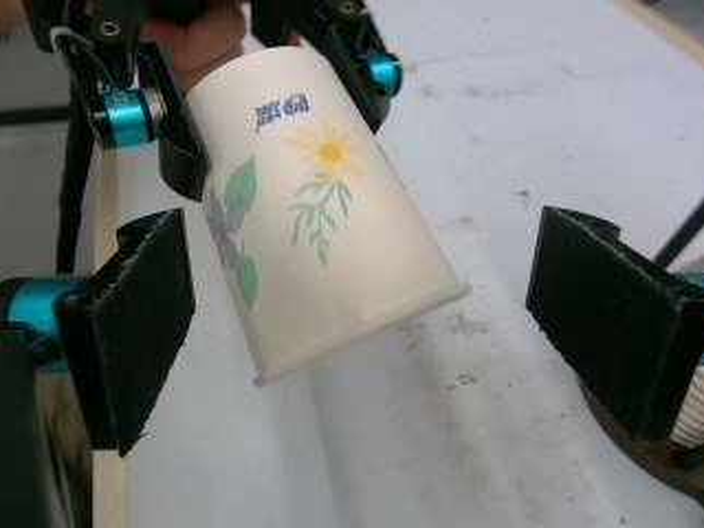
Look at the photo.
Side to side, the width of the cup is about 52 mm.
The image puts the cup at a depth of 116 mm.
